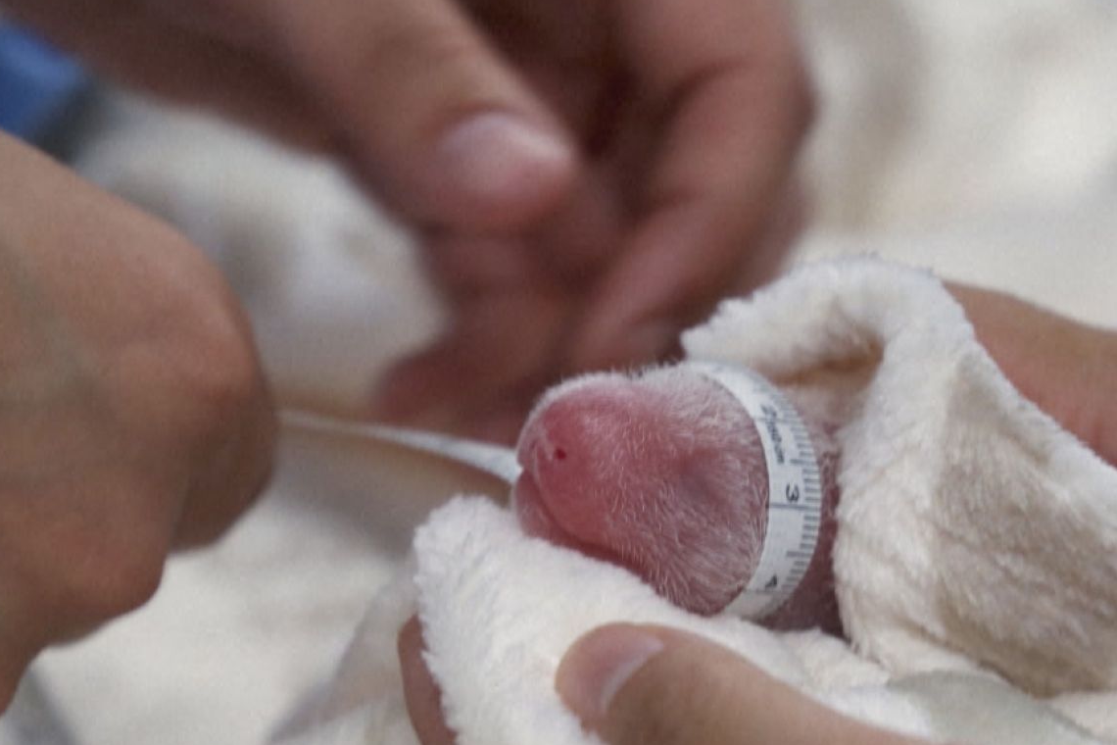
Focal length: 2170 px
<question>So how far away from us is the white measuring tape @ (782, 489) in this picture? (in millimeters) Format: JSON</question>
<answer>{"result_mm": 291}</answer>
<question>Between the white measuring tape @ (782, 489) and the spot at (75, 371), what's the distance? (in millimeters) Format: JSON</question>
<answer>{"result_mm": 118}</answer>
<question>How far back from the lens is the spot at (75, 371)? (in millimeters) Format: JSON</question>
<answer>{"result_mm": 337}</answer>
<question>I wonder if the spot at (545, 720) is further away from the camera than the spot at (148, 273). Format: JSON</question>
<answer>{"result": false}</answer>
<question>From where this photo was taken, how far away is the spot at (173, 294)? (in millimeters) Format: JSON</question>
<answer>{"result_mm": 347}</answer>
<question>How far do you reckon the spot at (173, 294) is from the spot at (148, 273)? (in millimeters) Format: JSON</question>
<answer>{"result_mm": 5}</answer>
